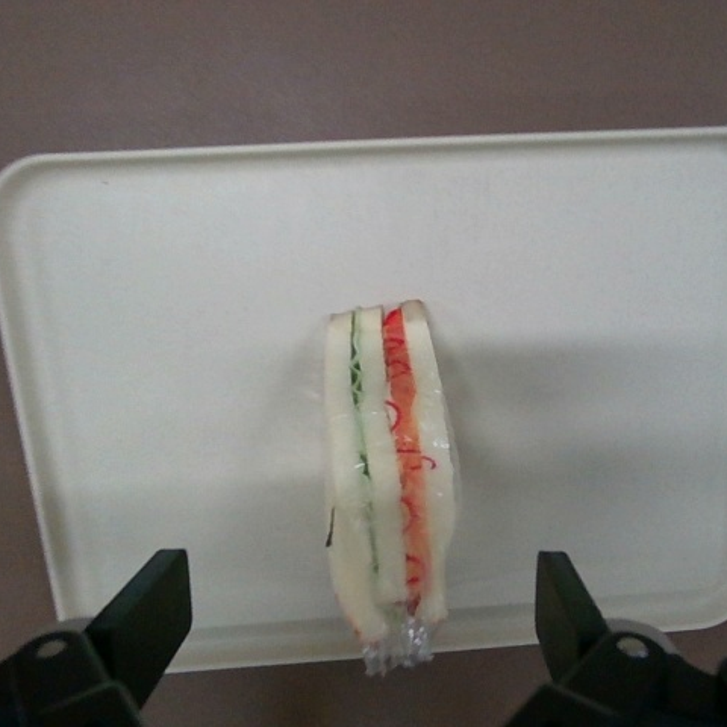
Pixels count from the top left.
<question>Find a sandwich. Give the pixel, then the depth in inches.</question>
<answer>(385, 485), 9in</answer>
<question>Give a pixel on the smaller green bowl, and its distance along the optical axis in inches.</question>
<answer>No smaller green bowl in view, so I can't say.</answer>
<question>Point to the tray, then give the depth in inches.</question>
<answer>(152, 303), 11in</answer>
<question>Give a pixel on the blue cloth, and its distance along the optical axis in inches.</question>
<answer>I can't tell, because I don't see any blue cloth.</answer>
